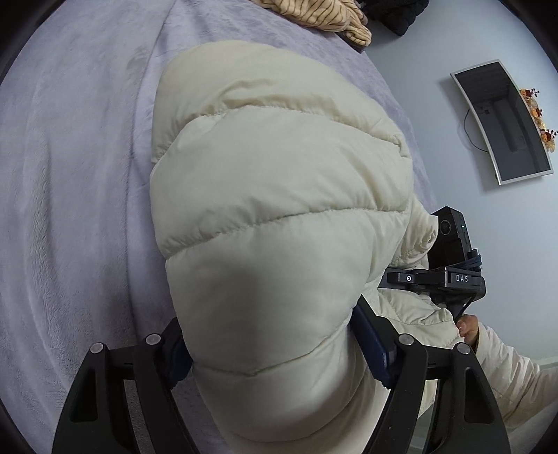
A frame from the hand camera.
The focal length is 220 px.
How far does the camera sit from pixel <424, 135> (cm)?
103.2 centimeters.
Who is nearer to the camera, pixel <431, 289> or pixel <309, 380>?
Pixel <309, 380>.
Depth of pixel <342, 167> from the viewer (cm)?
7.0 centimeters.
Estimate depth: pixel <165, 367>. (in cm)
6.2 centimeters.
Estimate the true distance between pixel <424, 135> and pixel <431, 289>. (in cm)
135.3 centimeters.
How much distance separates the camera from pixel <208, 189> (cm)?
6.3 centimeters.
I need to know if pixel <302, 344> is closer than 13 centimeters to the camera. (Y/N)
Y.
